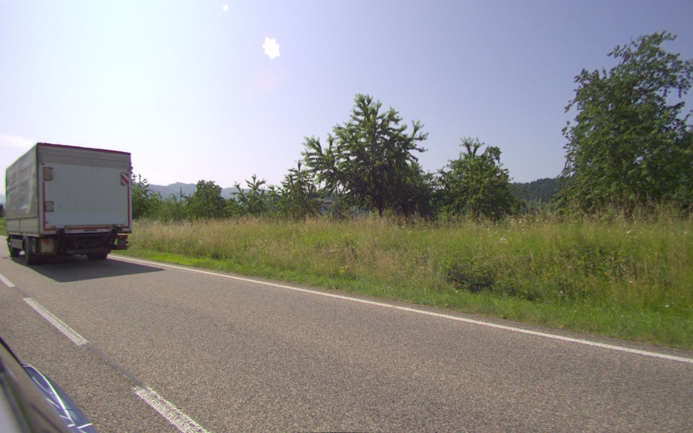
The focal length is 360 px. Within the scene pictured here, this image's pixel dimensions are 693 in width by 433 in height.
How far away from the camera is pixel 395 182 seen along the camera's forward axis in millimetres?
19578

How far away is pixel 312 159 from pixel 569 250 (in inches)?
580

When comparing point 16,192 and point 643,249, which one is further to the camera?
point 16,192

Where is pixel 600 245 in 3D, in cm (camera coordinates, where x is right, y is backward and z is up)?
(547, -761, -62)

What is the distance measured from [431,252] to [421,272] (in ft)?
5.37

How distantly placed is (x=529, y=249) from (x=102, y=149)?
11772 millimetres

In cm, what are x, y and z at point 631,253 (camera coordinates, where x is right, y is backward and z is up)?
(559, -694, -71)

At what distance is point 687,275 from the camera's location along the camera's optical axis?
6.30m

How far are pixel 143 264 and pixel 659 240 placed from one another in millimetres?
14461

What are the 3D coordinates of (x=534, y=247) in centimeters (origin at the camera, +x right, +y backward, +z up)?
(457, -854, -74)

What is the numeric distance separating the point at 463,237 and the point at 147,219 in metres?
9.79

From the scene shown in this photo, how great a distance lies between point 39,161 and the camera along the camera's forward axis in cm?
1021

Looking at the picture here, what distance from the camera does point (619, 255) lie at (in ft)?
23.7

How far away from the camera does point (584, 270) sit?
700 centimetres

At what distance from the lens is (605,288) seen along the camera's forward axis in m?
6.60

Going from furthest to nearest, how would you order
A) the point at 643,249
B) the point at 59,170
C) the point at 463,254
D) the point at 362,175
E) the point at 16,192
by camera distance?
the point at 362,175 → the point at 16,192 → the point at 59,170 → the point at 463,254 → the point at 643,249

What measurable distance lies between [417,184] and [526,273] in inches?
598

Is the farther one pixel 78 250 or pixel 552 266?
pixel 78 250

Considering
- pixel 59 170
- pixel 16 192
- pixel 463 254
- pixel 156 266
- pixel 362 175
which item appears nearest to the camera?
pixel 463 254

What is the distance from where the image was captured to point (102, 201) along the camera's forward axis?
10581 mm

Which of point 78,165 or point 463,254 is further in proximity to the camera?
point 78,165

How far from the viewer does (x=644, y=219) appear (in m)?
7.58

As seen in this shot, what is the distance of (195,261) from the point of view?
13.4 meters
